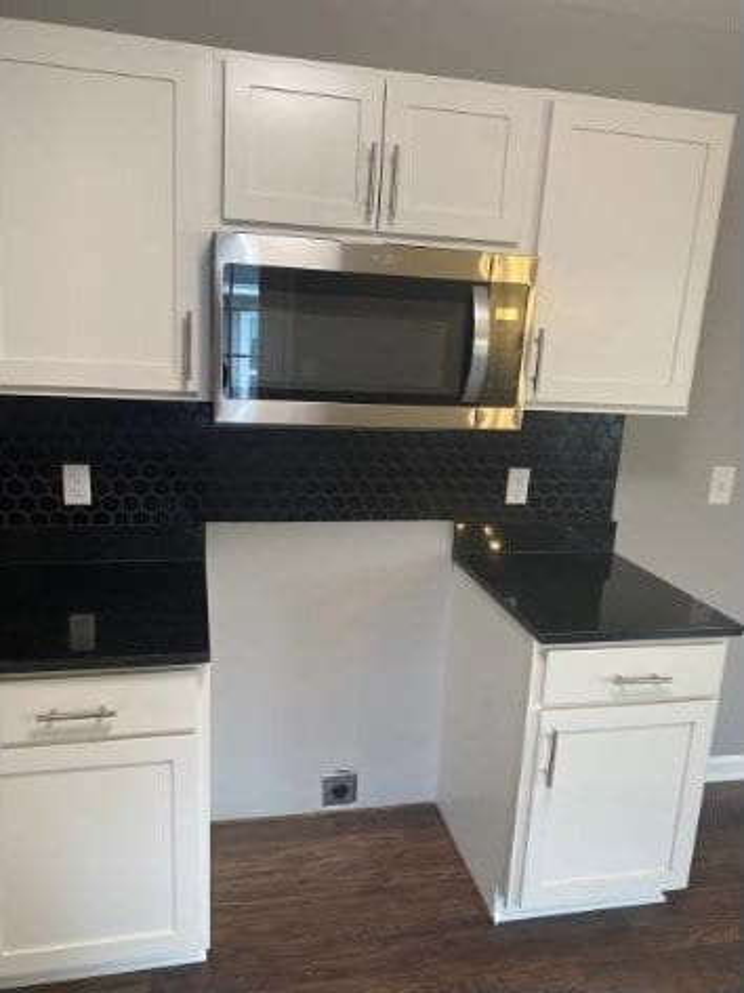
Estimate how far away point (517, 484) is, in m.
2.22
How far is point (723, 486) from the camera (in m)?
2.41
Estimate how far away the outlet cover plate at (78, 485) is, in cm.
192.6
